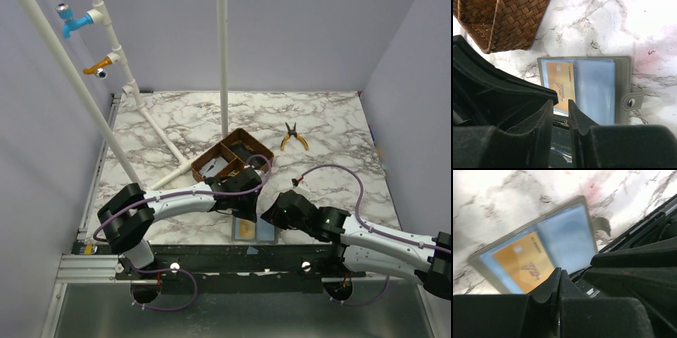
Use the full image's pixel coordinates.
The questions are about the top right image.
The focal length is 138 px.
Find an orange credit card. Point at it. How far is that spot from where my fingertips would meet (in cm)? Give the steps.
Where the fingertips would meet: pixel (560, 103), depth ≈ 14.9 cm
Orange credit card: pixel (561, 82), depth ≈ 22.7 cm
Forward = object depth - fingertip depth = 22.7 - 14.9 = 7.8 cm
Right of the fingertips ≈ 0.0 cm
Down from the fingertips ≈ -2.3 cm
Straight-line distance = sqrt(forward^2 + right^2 + down^2) = sqrt(7.8^2 + 0.0^2 + (-2.3)^2) = 8.1 cm
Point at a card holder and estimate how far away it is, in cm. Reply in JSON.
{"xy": [621, 84], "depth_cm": 18.3}
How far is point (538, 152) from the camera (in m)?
0.073
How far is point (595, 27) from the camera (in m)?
0.180
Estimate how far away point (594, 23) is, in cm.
17.9
